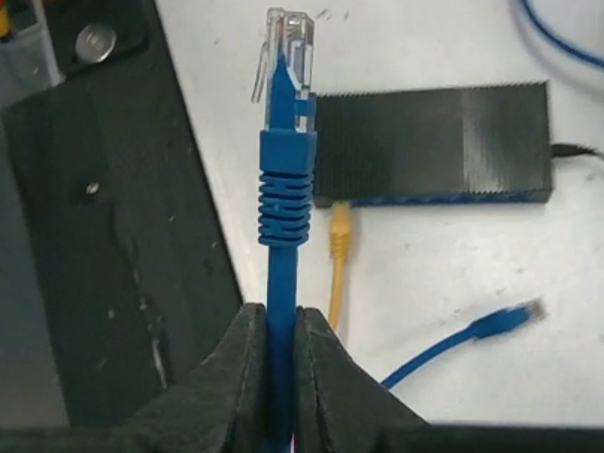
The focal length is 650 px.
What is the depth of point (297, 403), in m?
0.103
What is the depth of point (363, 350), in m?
0.391
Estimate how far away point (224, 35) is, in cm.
44.9
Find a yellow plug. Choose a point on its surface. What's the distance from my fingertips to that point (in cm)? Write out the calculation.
Where the fingertips would meet: pixel (279, 320), depth ≈ 14.9 cm
Yellow plug: pixel (342, 222), depth ≈ 39.1 cm
Forward = object depth - fingertip depth = 39.1 - 14.9 = 24.2 cm
Right of the fingertips ≈ 3.3 cm
Down from the fingertips ≈ -2.9 cm
Straight-line distance = √(forward² + right² + down²) = √(24.2² + 3.3² + (-2.9)²) = 24.6 cm
